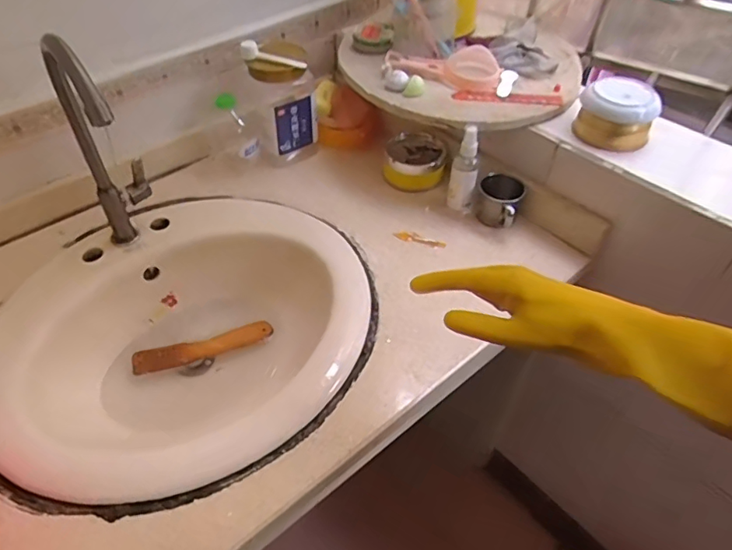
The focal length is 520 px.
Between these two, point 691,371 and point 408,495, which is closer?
point 691,371

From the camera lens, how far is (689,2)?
0.876 meters

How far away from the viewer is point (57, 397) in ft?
2.030

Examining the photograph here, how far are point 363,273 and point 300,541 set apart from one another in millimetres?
757

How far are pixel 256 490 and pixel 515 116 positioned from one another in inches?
24.20

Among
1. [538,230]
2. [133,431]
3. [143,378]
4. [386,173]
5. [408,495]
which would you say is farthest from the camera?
[408,495]

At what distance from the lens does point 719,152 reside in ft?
2.477

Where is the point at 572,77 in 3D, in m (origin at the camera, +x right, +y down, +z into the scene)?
(0.332, -0.318, 0.862)

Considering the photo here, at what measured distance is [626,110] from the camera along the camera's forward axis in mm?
716

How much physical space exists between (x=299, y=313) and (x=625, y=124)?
521 millimetres

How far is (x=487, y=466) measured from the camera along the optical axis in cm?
133.3

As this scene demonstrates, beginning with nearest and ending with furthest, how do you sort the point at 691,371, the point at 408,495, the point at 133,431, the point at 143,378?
the point at 691,371
the point at 133,431
the point at 143,378
the point at 408,495

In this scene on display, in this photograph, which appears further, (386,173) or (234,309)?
(386,173)

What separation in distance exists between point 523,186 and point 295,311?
0.388 m

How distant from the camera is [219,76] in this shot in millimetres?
881

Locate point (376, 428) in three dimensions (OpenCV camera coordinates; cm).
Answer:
(1.1, 17.0, 58.3)

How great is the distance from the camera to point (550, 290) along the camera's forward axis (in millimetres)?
426

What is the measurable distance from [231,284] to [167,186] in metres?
0.253

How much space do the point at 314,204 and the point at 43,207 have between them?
1.392 feet

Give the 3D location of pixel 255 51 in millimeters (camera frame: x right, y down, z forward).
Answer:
(-175, -351, 818)

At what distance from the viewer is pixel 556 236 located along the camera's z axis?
78.5 cm

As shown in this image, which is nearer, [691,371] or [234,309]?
[691,371]

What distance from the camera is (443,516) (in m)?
1.264
